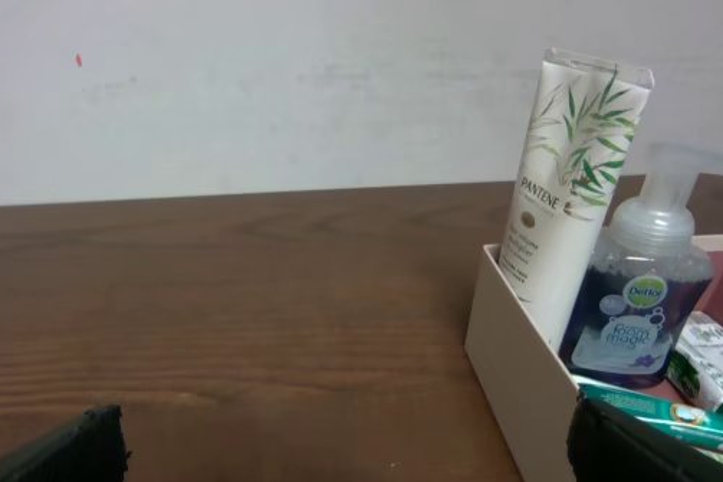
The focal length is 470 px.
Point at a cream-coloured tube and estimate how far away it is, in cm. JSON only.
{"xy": [591, 92], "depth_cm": 22.0}
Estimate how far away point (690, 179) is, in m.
0.262
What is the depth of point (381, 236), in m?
0.513
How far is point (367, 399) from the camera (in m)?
0.318
